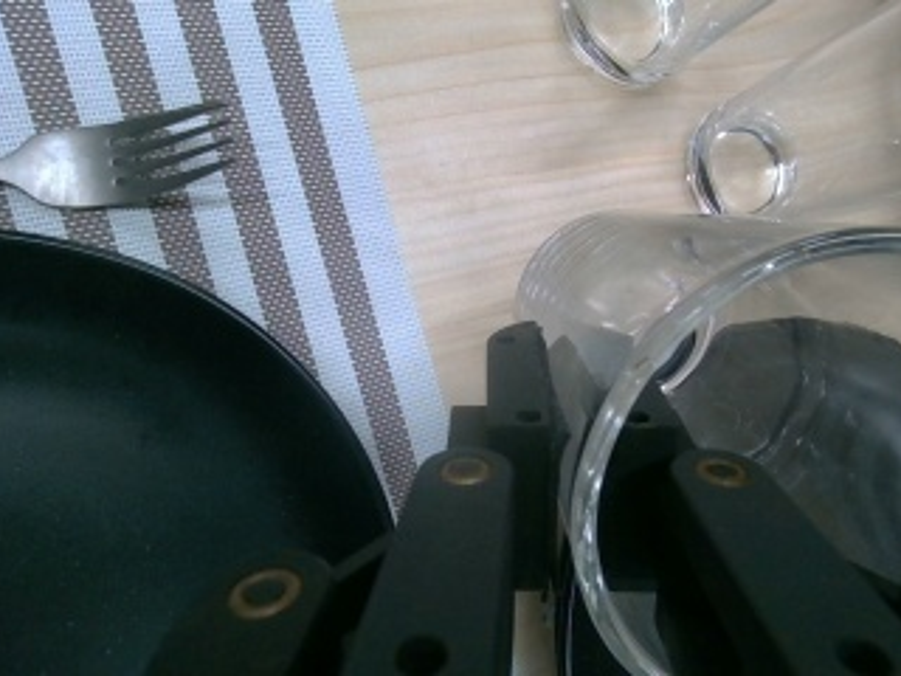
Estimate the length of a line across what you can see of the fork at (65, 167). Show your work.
Actual size ≈ 2.3 cm
Edge pixels: (59, 130), (73, 207)
Apparent size = √((73 - 59)² + (207 - 130)²) = 78 px
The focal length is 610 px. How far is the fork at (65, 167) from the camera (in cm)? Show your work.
Distance from the camera = focal length × actual size / apparent size = 610 × 2.3 / 78 = 18.0 cm
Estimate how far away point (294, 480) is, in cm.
17.9
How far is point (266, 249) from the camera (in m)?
0.194
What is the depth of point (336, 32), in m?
0.207
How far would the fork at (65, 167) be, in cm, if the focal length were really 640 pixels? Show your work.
Distance from the camera = focal length × actual size / apparent size = 640 × 2.3 / 78 = 18.9 cm
